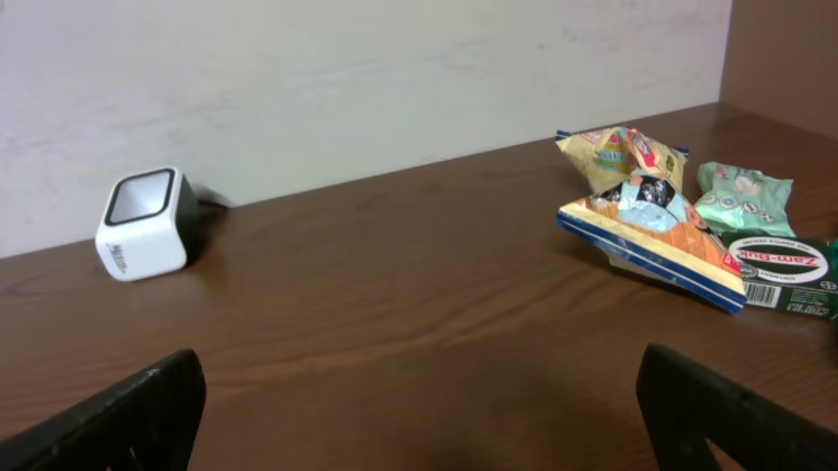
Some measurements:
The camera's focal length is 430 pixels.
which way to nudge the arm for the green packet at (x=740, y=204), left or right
right
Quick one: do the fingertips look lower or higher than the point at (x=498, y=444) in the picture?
higher
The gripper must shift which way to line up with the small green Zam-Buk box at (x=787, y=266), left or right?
right
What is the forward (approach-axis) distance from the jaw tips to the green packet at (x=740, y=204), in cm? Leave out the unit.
26.7
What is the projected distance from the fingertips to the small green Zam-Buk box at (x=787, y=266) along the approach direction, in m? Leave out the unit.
0.190
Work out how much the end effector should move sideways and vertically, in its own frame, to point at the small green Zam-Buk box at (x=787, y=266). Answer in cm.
26.1 to the right, 7.3 down
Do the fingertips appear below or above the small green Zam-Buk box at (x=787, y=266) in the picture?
below
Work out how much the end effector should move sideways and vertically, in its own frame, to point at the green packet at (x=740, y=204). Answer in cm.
27.5 to the right, 5.5 down
